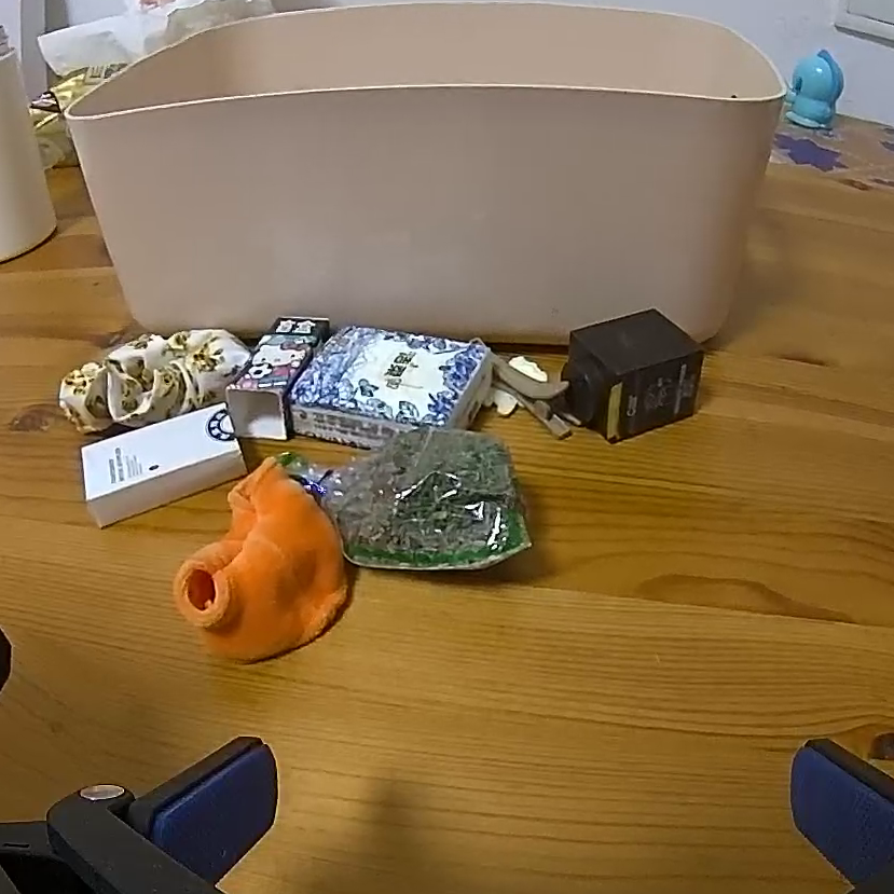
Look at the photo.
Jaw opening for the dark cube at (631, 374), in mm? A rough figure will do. 52
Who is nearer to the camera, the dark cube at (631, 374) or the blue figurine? dark cube
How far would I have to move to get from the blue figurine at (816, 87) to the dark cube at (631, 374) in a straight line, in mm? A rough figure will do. 492
